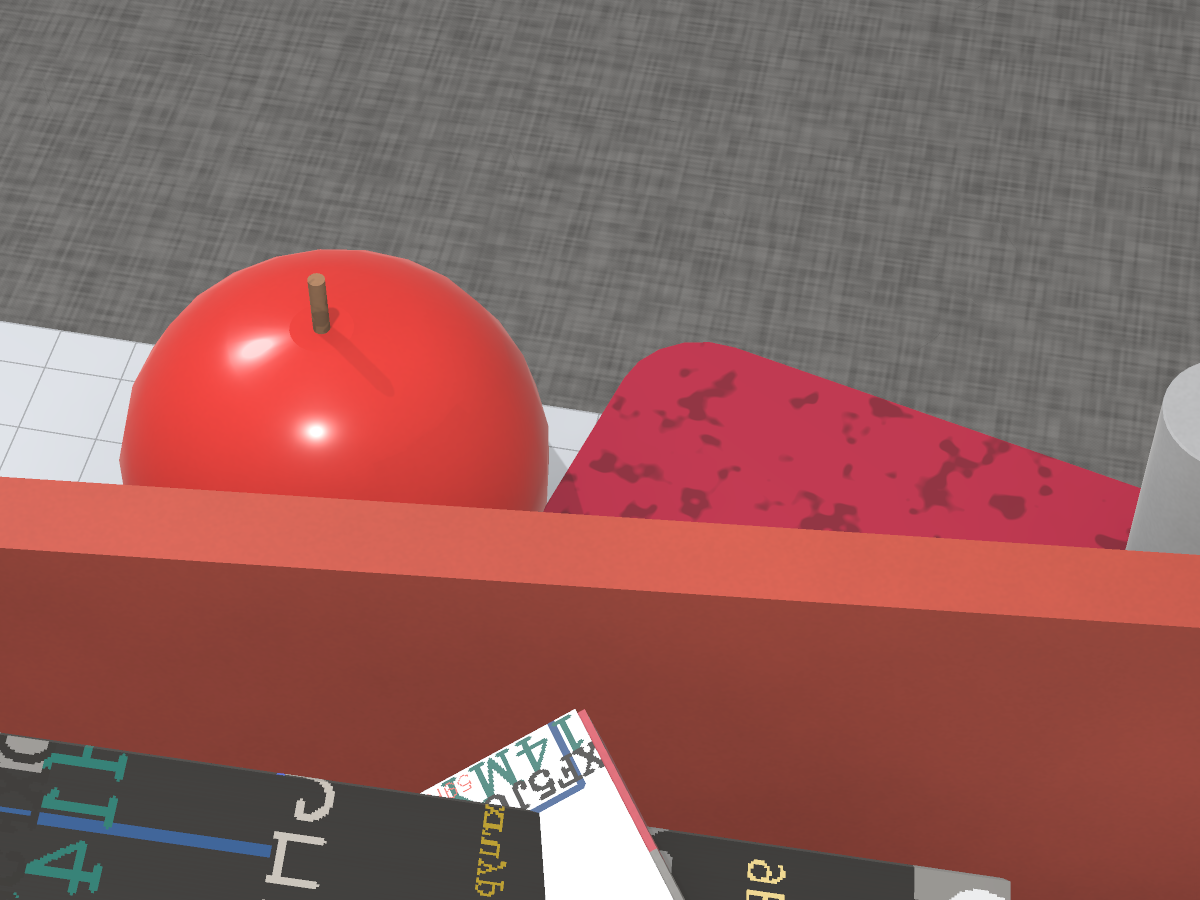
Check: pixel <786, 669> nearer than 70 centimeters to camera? Yep
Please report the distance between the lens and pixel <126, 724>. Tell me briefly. From the lens, pixel <126, 724> is about 37.5 centimeters away.
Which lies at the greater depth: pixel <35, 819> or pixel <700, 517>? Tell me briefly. Of pixel <35, 819> and pixel <700, 517>, the more distant from the viewpoint is pixel <700, 517>.
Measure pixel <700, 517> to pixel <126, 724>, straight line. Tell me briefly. Pixel <700, 517> and pixel <126, 724> sit about 11.1 centimeters from each other.
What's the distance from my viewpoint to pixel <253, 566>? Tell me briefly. In this image, the depth of pixel <253, 566> is roughly 34.4 centimeters.
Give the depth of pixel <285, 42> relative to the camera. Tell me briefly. In camera coordinates, pixel <285, 42> has a depth of 181.6 centimeters.
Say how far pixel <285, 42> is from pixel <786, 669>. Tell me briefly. The distance separating pixel <285, 42> and pixel <786, 669> is roughly 151.4 centimeters.
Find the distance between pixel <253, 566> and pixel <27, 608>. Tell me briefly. Measured in 3D, the distance from pixel <253, 566> to pixel <27, 608> is 3.4 centimeters.
